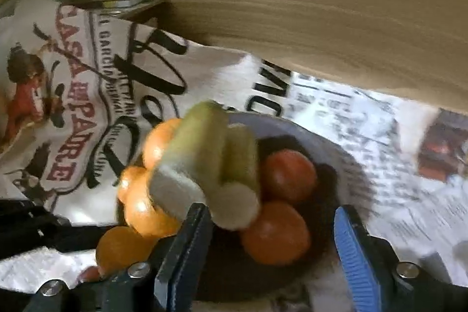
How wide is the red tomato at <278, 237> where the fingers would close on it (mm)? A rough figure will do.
44

